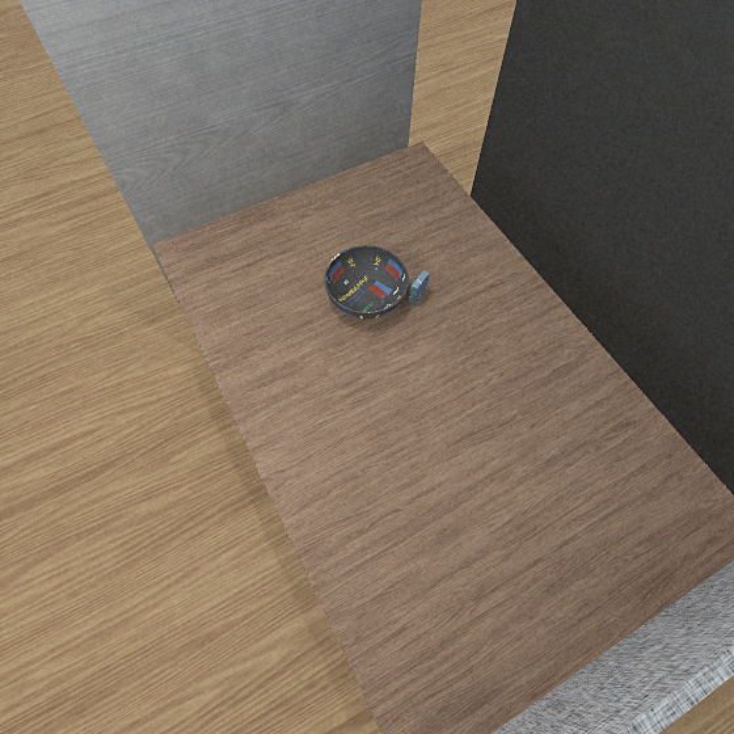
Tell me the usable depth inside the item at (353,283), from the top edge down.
about 5.9 cm
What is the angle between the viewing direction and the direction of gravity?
about 28°
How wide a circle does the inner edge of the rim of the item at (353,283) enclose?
about 17.3 cm
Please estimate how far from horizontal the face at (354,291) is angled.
about 1°
